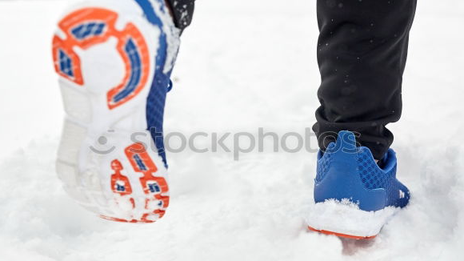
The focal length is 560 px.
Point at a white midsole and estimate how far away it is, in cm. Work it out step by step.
Location: (348, 218)
Opposite edges: (308, 216), (390, 219)
Apparent size = √((390 − 308)² + (219 − 216)²) = 82 px
Actual size ≈ 9.4 cm
Distance = focal length × actual size / apparent size = 560 × 9.4 / 82 = 64.2 cm
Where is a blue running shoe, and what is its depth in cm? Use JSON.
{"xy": [115, 88], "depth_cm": 49.3}
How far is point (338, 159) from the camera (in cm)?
66.2
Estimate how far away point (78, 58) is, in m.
0.479
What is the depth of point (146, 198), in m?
0.547
